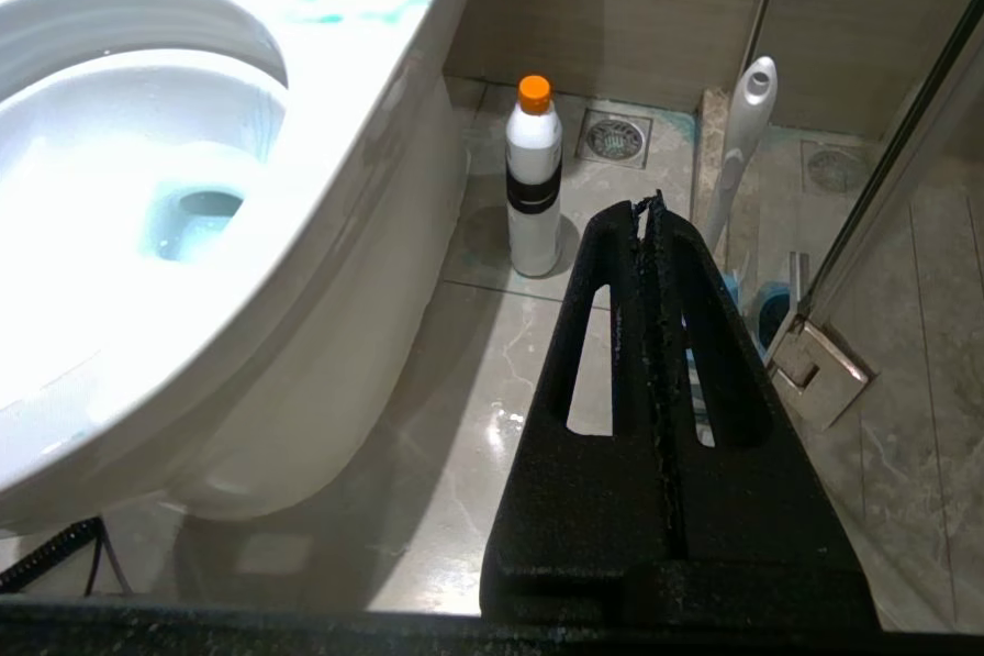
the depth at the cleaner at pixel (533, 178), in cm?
74.3 centimeters
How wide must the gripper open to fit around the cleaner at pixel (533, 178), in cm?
6.0 centimeters
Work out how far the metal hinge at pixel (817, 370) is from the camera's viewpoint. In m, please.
0.505 meters
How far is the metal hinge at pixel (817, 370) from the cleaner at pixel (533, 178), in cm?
36.0 centimeters
